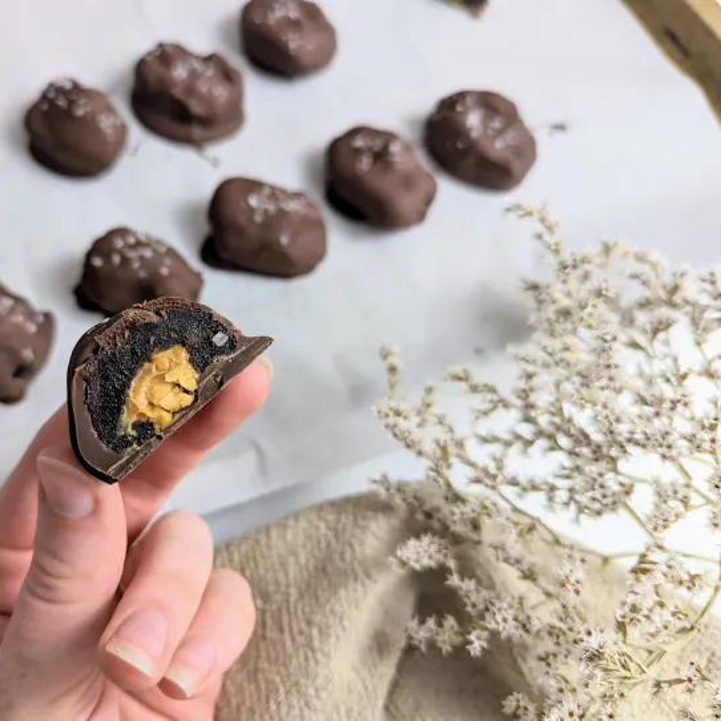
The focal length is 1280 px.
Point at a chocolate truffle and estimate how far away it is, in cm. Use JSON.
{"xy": [148, 378], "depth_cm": 23.9}
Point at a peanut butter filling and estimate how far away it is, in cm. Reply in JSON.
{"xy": [161, 389], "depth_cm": 23.9}
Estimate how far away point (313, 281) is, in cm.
40.3
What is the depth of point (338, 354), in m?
0.392
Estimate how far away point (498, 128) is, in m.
0.419
